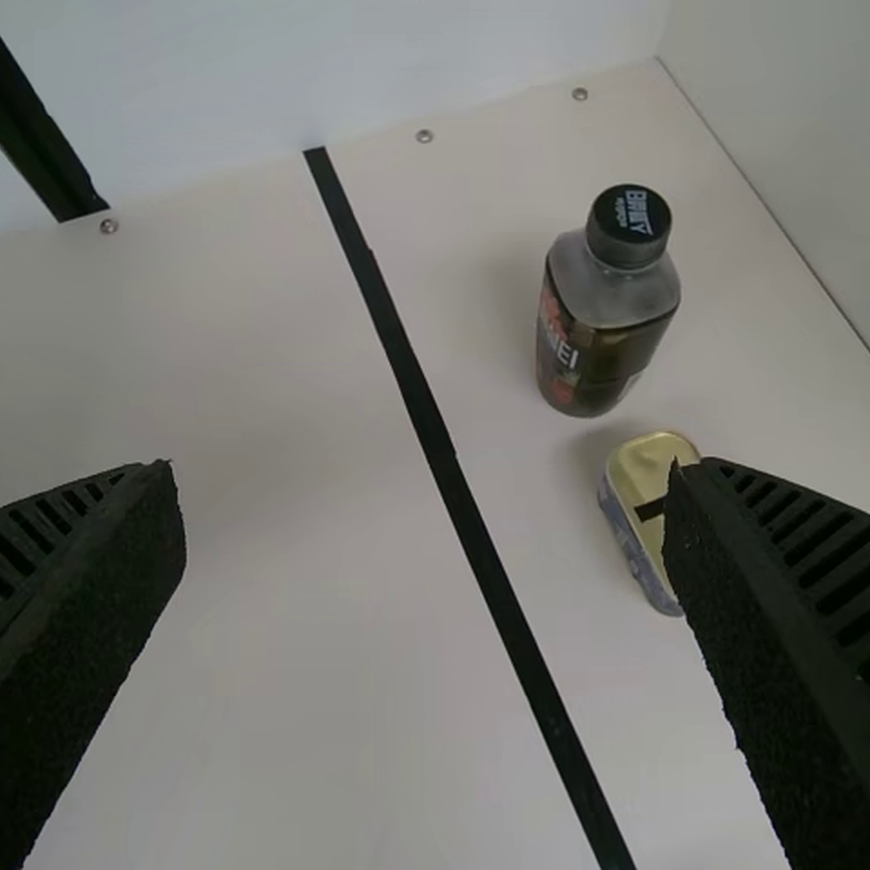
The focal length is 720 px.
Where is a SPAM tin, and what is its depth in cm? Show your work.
Location: (637, 479)
Opposite edges: (637, 580), (653, 432)
Size in pixels = √((653 - 637)² + (580 - 432)²) = 149 px
True size ≈ 8.8 cm
Distance from the camera = focal length × true size / size in pixels = 720 × 8.8 / 149 = 42.5 cm
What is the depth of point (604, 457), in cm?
46.5
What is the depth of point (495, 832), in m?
0.374
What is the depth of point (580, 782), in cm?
38.5
